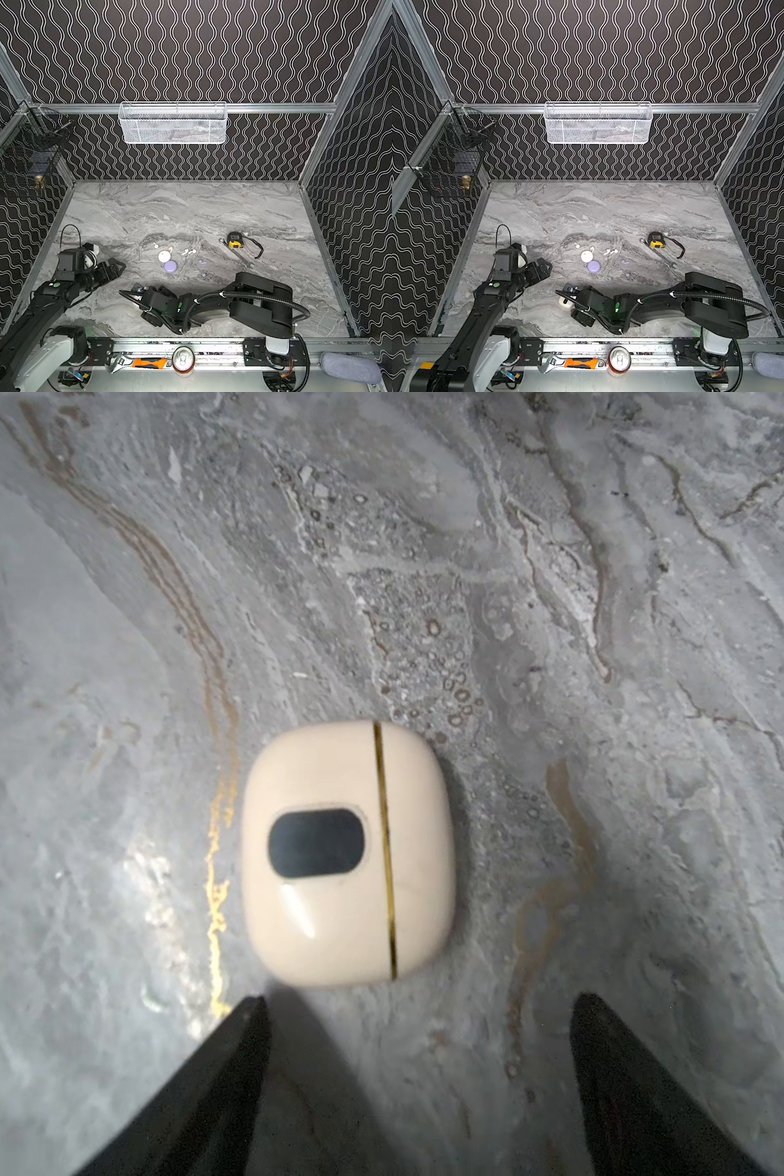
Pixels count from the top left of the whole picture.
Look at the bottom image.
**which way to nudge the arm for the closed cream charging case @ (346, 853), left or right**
Left.

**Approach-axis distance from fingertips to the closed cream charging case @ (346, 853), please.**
About 0.4 in.

